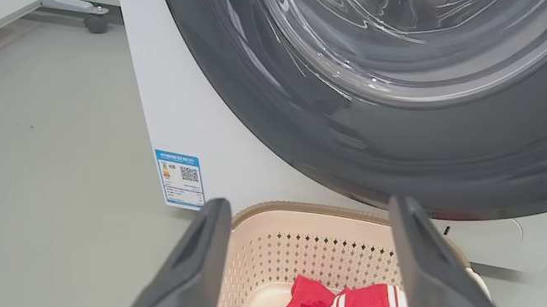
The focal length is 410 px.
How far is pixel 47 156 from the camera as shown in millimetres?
658

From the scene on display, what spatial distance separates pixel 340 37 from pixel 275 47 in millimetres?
66

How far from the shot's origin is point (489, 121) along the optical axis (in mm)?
349

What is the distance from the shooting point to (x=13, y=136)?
2.225ft

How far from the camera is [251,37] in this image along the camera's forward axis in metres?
0.403

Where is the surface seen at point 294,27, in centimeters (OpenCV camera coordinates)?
(2.1, -12.3, 39.9)

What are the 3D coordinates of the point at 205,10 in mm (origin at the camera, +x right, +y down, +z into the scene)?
(-63, -136, 394)

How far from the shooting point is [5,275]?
19.72 inches

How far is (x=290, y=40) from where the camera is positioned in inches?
15.71

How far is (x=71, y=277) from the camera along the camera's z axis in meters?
0.514

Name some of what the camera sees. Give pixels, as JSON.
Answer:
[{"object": "washing machine", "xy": [174, 104]}]

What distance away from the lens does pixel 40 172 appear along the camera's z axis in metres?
0.632
